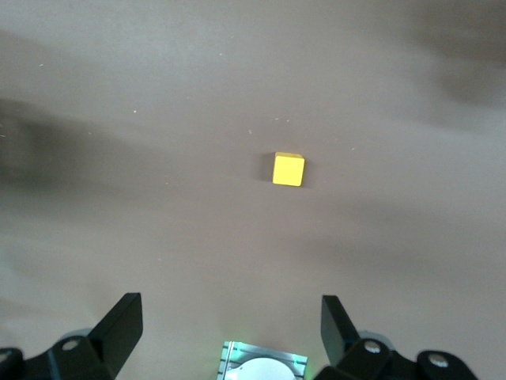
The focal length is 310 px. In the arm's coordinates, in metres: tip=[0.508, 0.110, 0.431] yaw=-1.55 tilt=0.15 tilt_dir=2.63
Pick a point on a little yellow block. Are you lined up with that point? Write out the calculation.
Little yellow block: at (288, 164)
Where the gripper would land: (264, 166)
Offset right in the picture ≈ 0.044 m
Offset up in the picture ≈ 0.013 m
Picture right, in the arm's axes = (cos(yaw), sin(yaw)) = (cos(-1.55), sin(-1.55)) = (0.021, -1.000)
Picture up, in the arm's axes = (-sin(yaw), cos(yaw)) = (1.000, 0.021)
Move = offset right × picture right + offset up × picture up = 0.044 × (0.021, -1.000) + 0.013 × (1.000, 0.021) = (0.014, -0.044) m
Target = tip + move = (0.508, 0.110) + (0.014, -0.044) = (0.522, 0.066) m
Length of the move = √(0.014² + (-0.044)²) = 0.046 m
Lined up (within 0.02 m)? 0.046 ≥ 0.02, so no
